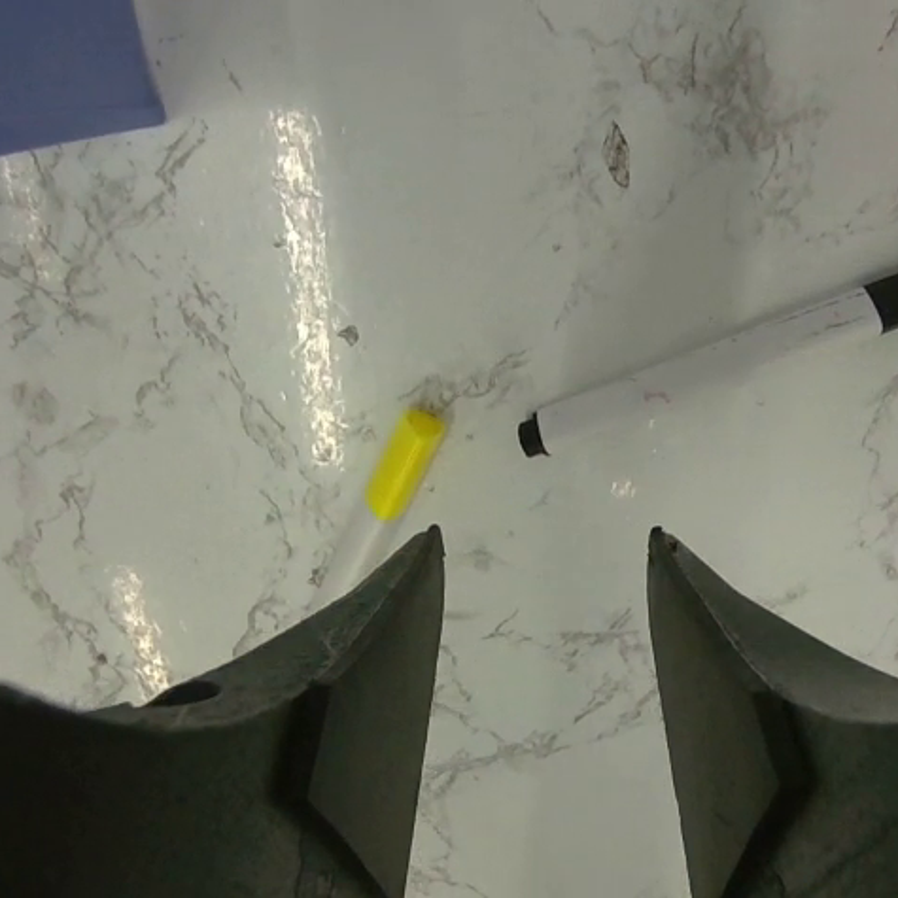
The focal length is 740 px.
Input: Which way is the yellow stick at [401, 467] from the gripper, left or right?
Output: left
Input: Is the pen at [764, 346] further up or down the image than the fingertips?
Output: Up.
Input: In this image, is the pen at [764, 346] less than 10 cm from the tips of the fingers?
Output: Yep.
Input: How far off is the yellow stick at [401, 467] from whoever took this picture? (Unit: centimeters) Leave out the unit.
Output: 19.9
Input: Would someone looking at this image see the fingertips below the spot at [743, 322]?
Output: Yep.
